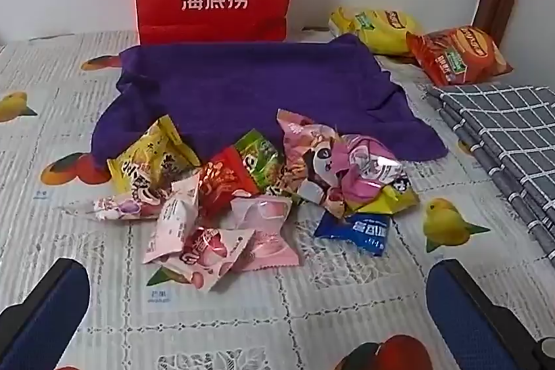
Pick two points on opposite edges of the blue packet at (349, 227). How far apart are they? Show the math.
Physical size ≈ 6.2 cm
Edges: (320, 220), (387, 237)
Size in the image = sqrt((387 - 320)^2 + (237 - 220)^2) = 69 px
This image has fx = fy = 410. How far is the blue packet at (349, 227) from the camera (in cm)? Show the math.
Distance from the camera = focal length * physical size / size in the image = 410 * 6.2 / 69 = 36.8 cm
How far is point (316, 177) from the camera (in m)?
0.331
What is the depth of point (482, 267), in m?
0.323
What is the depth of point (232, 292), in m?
0.296
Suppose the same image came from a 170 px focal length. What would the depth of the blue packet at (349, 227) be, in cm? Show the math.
Distance from the camera = focal length * physical size / size in the image = 170 * 6.2 / 69 = 15.3 cm
